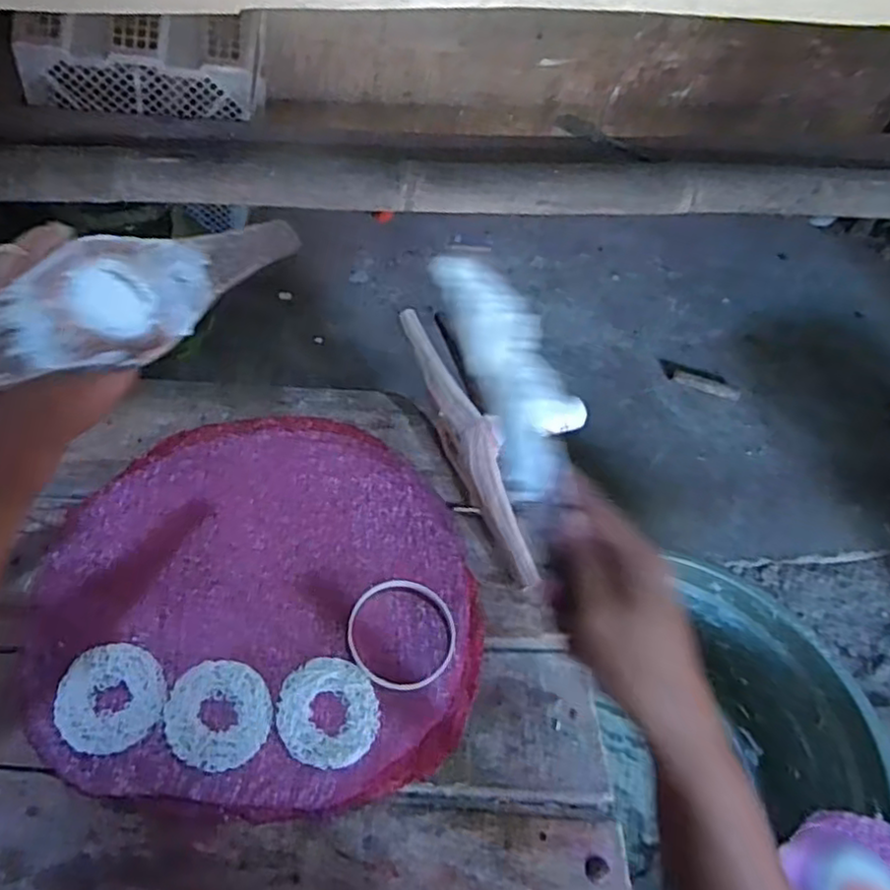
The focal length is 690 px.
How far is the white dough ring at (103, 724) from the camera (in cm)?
53.7
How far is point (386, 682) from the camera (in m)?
0.578
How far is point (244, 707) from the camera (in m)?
0.535
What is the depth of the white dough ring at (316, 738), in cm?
54.6
